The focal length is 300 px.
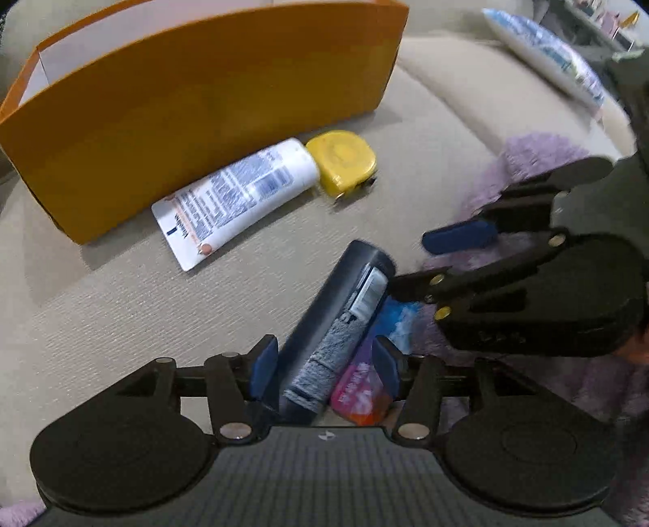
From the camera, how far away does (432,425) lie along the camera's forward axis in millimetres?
60

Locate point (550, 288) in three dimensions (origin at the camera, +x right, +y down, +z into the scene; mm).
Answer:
(71, 6, 77)

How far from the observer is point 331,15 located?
0.130m

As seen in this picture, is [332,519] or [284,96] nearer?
[332,519]

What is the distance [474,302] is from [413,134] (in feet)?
0.616

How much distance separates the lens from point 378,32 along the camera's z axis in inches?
6.30

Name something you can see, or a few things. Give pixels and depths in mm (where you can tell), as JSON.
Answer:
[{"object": "dark spray can", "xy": [333, 328], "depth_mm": 145}, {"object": "orange box", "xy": [203, 93], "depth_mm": 131}, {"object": "yellow tape measure", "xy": [341, 160], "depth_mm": 199}, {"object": "white tube", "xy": [235, 195], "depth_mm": 168}, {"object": "fluffy purple blanket", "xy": [536, 158]}]

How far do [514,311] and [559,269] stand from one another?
22 millimetres

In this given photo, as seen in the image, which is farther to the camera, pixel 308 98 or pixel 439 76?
pixel 439 76

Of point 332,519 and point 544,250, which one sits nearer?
point 332,519

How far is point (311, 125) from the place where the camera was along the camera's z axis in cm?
20.8

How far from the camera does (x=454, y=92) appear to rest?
304 mm

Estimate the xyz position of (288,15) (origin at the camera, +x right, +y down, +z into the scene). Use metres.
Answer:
(-0.023, -0.137, 0.117)

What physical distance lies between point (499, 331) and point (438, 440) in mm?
49

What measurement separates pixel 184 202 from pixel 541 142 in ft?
0.913

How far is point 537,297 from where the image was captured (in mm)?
78

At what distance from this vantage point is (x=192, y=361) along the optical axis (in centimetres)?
13.3

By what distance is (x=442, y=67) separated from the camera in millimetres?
340
